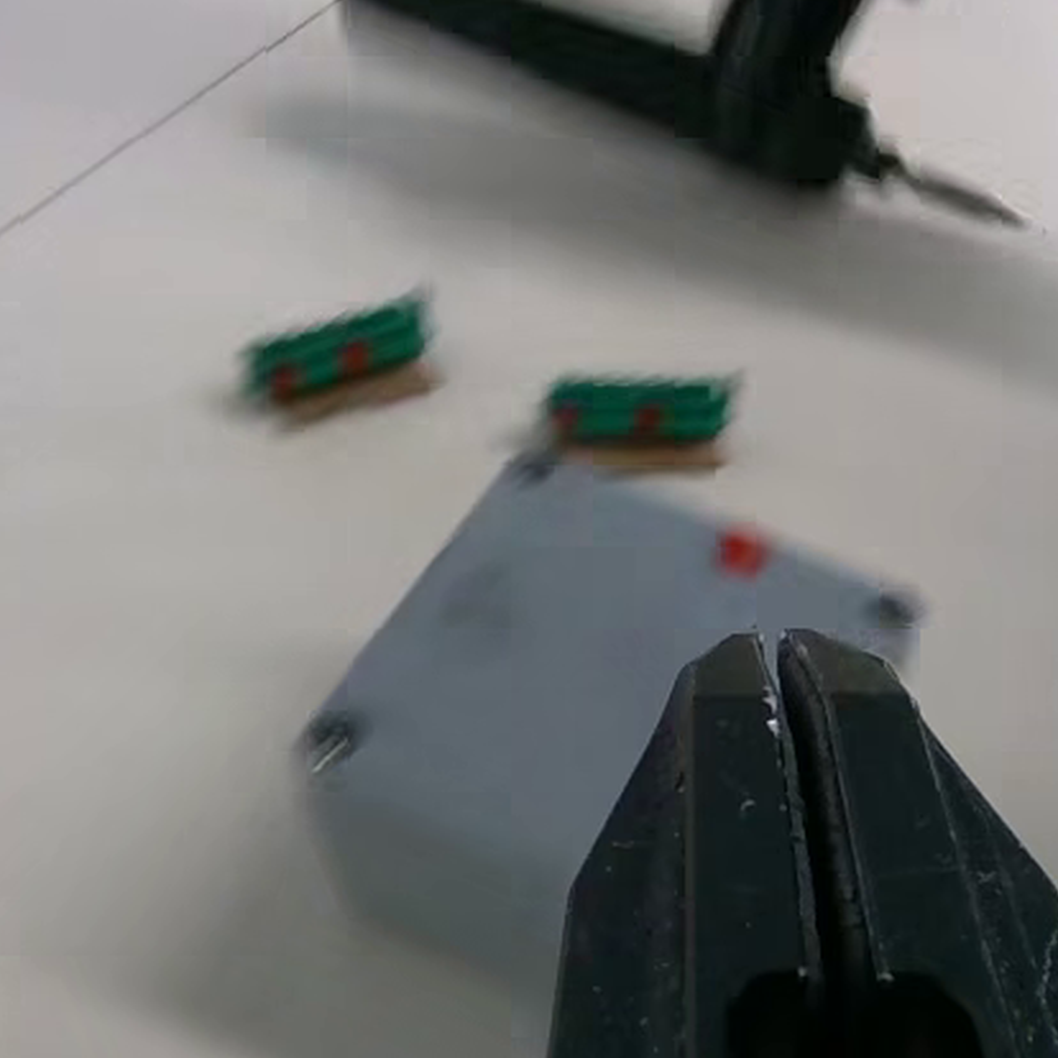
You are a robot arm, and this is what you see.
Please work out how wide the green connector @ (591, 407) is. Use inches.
0.6 in.
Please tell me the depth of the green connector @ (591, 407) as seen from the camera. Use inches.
9.9 in.
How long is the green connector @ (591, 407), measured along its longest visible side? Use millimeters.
45 mm.
